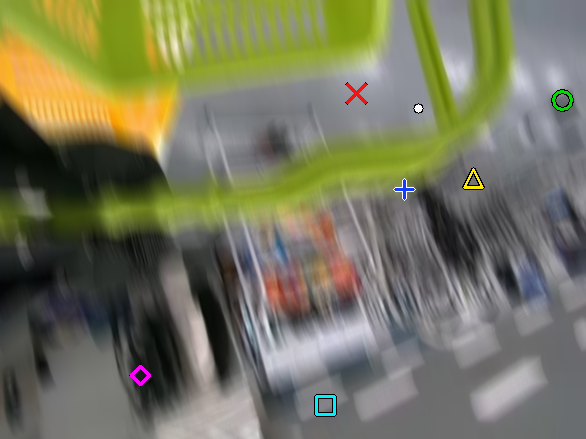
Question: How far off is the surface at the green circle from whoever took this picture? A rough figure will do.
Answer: approximately 3.6 m

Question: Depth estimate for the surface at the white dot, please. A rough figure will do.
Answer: approximately 2.8 m

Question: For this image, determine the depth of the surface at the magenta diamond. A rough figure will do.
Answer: approximately 3.1 m

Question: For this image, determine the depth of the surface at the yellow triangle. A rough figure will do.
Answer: approximately 5.3 m

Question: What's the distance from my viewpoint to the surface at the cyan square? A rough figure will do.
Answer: approximately 6.9 m

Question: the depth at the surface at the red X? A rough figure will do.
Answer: approximately 2.3 m

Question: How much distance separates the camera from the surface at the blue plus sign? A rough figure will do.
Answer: approximately 4.3 m

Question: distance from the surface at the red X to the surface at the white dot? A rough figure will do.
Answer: approximately 0.7 m

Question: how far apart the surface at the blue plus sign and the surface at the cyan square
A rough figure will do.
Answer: approximately 4.8 m

